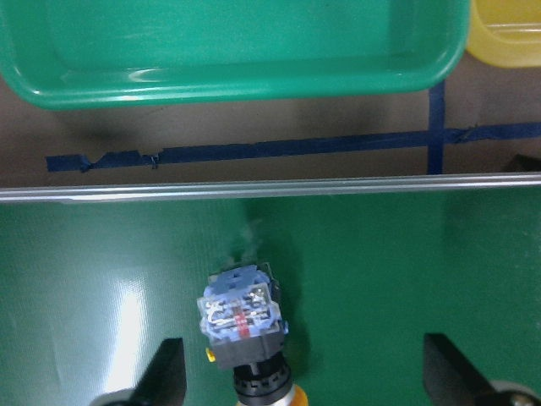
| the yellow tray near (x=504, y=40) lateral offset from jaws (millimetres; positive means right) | 111 |
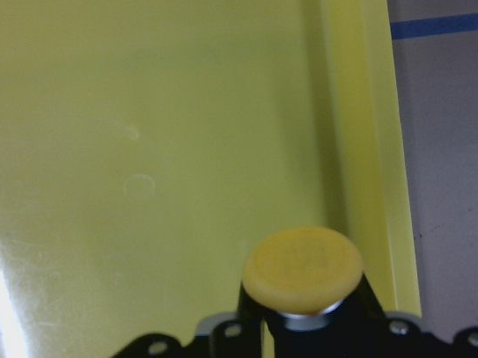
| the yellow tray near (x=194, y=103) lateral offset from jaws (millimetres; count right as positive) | -53 |
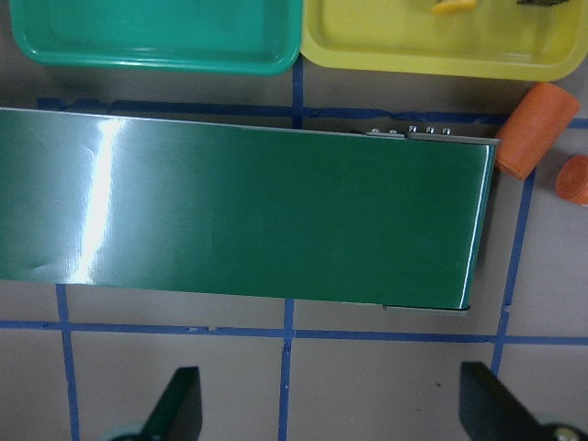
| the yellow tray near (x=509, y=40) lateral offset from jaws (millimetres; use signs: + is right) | 186 |
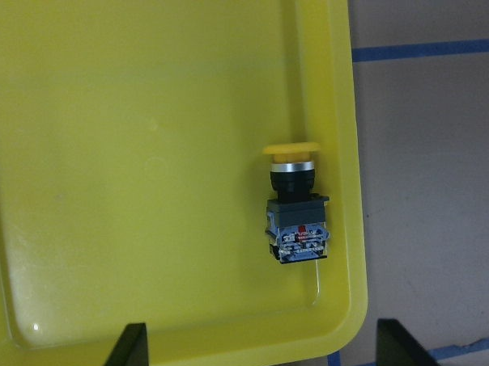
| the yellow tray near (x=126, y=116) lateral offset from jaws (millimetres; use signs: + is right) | -82 |
